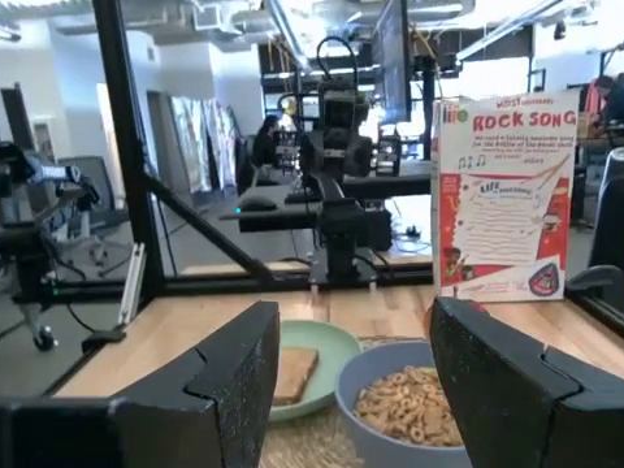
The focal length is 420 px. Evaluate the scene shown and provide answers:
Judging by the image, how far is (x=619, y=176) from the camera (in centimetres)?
142.0

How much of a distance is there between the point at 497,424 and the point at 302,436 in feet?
1.215

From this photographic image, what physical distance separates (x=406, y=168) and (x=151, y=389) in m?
1.345

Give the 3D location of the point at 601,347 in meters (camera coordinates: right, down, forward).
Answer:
(0.368, 0.145, 0.524)

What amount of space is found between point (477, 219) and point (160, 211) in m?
0.565

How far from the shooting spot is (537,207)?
63.0 centimetres

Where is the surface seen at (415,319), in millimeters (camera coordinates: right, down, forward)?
(159, 131, 644)

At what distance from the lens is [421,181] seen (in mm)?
1198

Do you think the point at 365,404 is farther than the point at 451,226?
No

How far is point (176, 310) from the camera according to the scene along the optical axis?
0.743 m

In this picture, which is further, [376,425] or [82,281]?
[82,281]

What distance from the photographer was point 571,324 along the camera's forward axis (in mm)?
589

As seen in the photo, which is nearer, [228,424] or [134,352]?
[228,424]

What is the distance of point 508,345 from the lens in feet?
0.248

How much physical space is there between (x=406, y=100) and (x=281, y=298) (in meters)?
0.711

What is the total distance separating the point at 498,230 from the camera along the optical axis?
646 millimetres

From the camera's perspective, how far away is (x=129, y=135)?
28.67 inches
